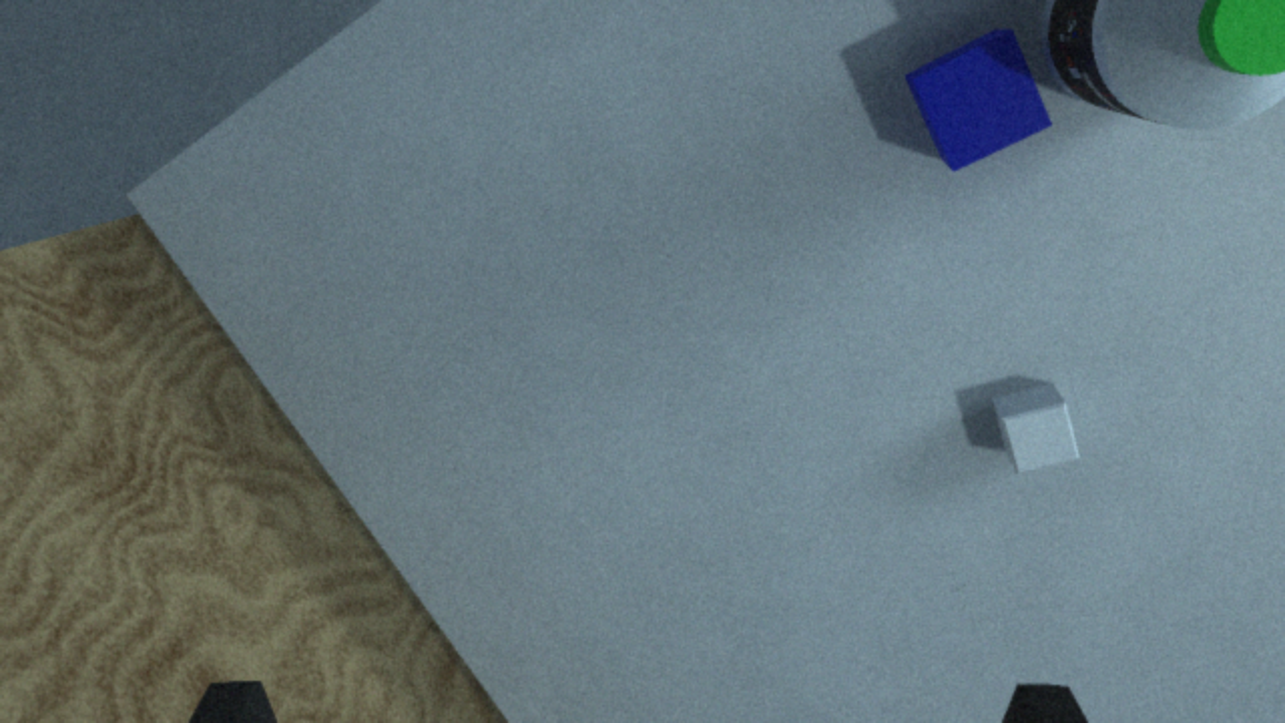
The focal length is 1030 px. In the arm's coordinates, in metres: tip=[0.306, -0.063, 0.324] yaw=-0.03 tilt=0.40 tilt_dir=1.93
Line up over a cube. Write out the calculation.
Cube: pixel (978, 99)
Where the gripper would land: (769, 206)
Error right in the image ~ 0.081 m
Error up in the image ~ 0.051 m
Image right, in the arm's axes = (cos(yaw), sin(yaw)) = (cos(-0.03), sin(-0.03)) = (1.000, -0.030)
Image up, in the arm's axes = (-sin(yaw), cos(yaw)) = (0.030, 1.000)
Move = error right * image right + error up * image up = 0.081 * (1.000, -0.030) + 0.051 * (0.030, 1.000) = (0.083, 0.049) m
New position = tip + move = (0.306, -0.063) + (0.083, 0.049) = (0.389, -0.014) m
Length of the move = sqrt(0.083**2 + 0.049**2) = 0.096 m
Already lined up (within 0.02 m)? 0.096 >= 0.02, so no
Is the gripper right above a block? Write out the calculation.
Block: pixel (1035, 428)
Where the gripper would land: (769, 206)
Error right in the image ~ 0.122 m
Error up in the image ~ -0.090 m
Image right, in the arm's axes = (cos(yaw), sin(yaw)) = (cos(-0.03), sin(-0.03)) = (1.000, -0.030)
Image up, in the arm's axes = (-sin(yaw), cos(yaw)) = (0.030, 1.000)
Move = error right * image right + error up * image up = 0.122 * (1.000, -0.030) + (-0.090) * (0.030, 1.000) = (0.119, -0.094) m
New position = tip + move = (0.306, -0.063) + (0.119, -0.094) = (0.425, -0.157) m
Length of the move = sqrt(0.119**2 + (-0.094)**2) = 0.152 m
Lined up (within 0.02 m)? 0.152 >= 0.02, so no
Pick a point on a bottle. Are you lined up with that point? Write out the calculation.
Bottle: pixel (1169, 57)
Where the gripper would land: (769, 206)
Error right in the image ~ 0.126 m
Error up in the image ~ 0.070 m
Image right, in the arm's axes = (cos(yaw), sin(yaw)) = (cos(-0.03), sin(-0.03)) = (1.000, -0.030)
Image up, in the arm's axes = (-sin(yaw), cos(yaw)) = (0.030, 1.000)
Move = error right * image right + error up * image up = 0.126 * (1.000, -0.030) + 0.070 * (0.030, 1.000) = (0.128, 0.066) m
New position = tip + move = (0.306, -0.063) + (0.128, 0.066) = (0.434, 0.003) m
Length of the move = sqrt(0.128**2 + 0.066**2) = 0.144 m
Lined up (within 0.02 m)? 0.144 >= 0.02, so no
